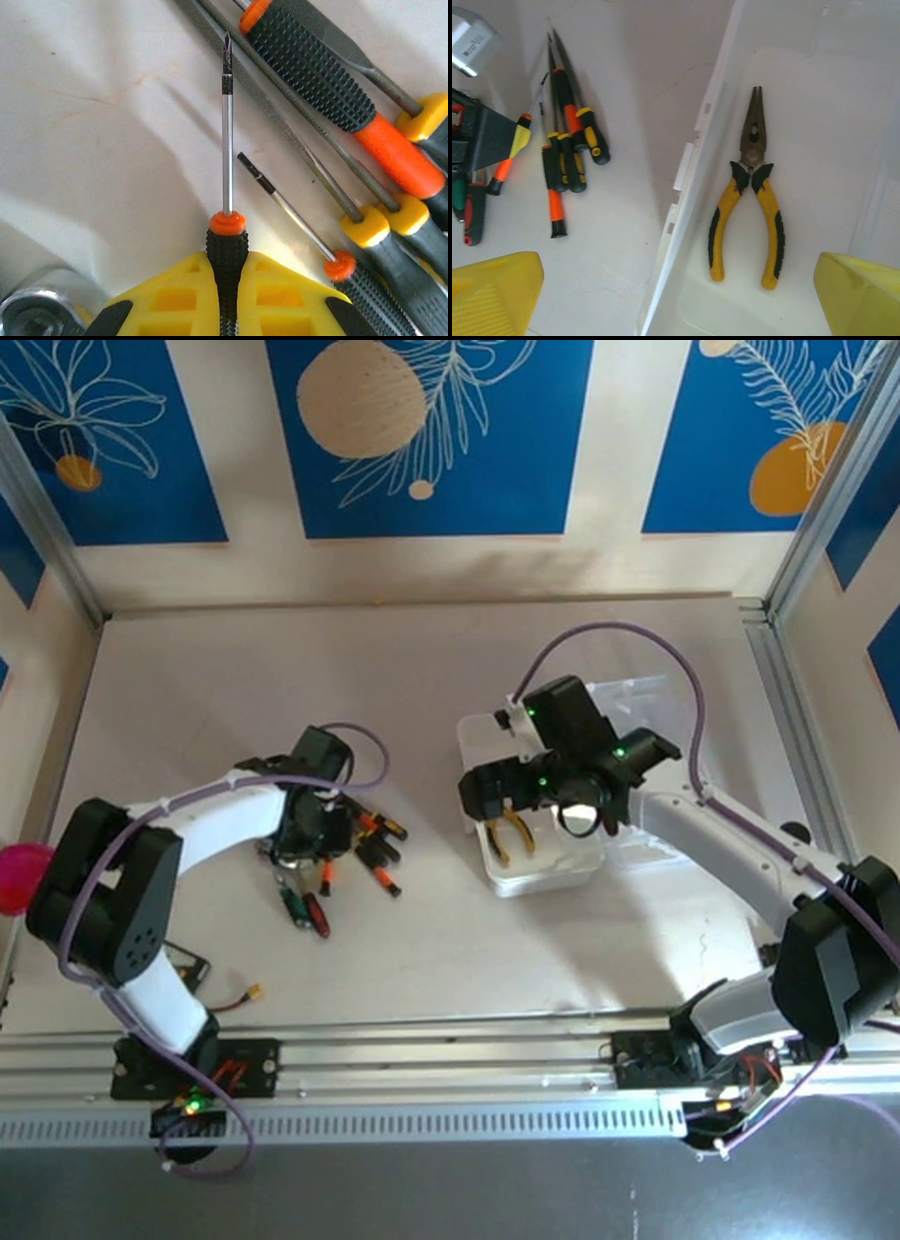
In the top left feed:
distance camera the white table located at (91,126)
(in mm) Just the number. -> 82
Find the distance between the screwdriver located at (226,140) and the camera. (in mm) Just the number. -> 82
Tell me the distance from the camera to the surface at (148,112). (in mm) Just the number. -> 83
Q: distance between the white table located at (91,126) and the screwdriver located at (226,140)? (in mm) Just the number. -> 41
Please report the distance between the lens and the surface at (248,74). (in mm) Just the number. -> 81
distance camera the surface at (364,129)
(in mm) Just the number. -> 81
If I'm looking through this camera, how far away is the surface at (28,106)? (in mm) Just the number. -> 80
